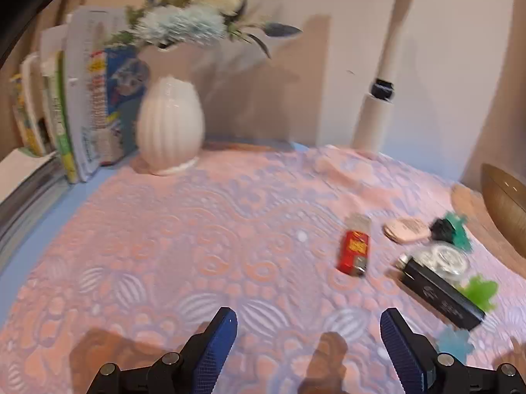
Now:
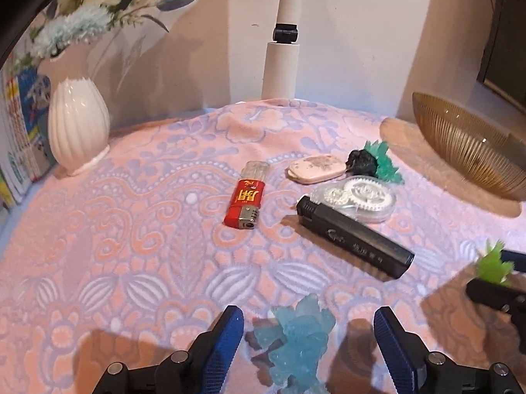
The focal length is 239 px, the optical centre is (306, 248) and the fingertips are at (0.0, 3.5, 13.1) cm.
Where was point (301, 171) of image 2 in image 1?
[397, 231]
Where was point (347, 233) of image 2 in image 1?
[440, 291]
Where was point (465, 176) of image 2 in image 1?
[516, 248]
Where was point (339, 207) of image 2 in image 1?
[432, 268]
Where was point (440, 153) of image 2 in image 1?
[498, 224]
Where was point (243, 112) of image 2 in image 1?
[338, 158]
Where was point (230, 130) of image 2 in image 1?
[328, 175]
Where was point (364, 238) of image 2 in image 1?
[452, 296]
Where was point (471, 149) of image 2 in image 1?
[524, 221]
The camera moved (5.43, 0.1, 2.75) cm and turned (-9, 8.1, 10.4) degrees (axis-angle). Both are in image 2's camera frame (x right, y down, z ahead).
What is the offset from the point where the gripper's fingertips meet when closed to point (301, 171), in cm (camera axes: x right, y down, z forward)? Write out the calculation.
In image 1: (397, 231)
Lens distortion: too large to triangulate
Estimated depth ≈ 19.8 cm
Right of the camera ≈ -0.4 cm
Down from the camera ≈ -6.6 cm
Offset = (right, down, depth) - fingertips = (-0.4, -6.6, 19.8) - (0.0, 3.5, 13.1) = (-0.4, -10.1, 6.7) cm
Between the fingers? no
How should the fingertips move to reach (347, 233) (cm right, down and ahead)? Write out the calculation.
In image 1: (440, 291)
Lens distortion: too large to triangulate
Estimated depth ≈ 14.4 cm
Right of the camera = (x - centre x) * depth / focal length = (347 - 306) * 14.4 / 239 = 2.5 cm
Down from the camera = (y - centre y) * depth / focal length = (233 - 248) * 14.4 / 239 = -0.9 cm
Offset = (right, down, depth) - fingertips = (2.5, -0.9, 14.4) - (0.0, 3.5, 13.1) = (2.5, -4.4, 1.3) cm
Between the fingers? no
